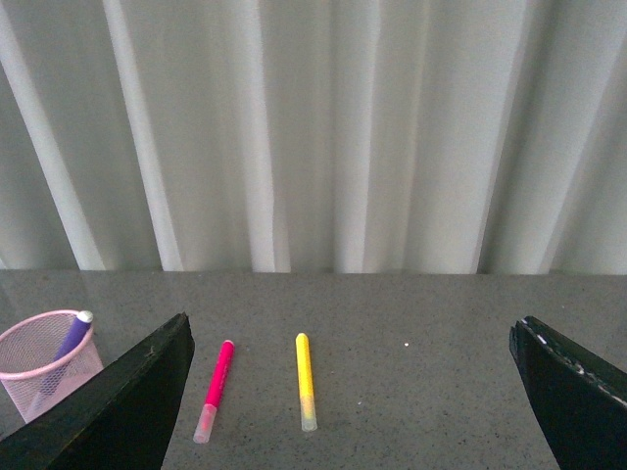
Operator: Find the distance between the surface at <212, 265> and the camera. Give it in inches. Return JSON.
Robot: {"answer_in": 27.1}
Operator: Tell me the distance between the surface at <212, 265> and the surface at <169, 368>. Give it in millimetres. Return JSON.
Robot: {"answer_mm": 619}
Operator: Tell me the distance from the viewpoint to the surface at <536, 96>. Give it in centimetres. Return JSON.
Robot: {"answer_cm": 53.0}
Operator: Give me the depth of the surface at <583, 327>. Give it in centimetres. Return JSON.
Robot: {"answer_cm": 52.8}
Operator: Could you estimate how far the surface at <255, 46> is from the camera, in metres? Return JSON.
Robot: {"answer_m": 0.482}
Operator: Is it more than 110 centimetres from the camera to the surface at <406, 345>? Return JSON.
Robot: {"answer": false}
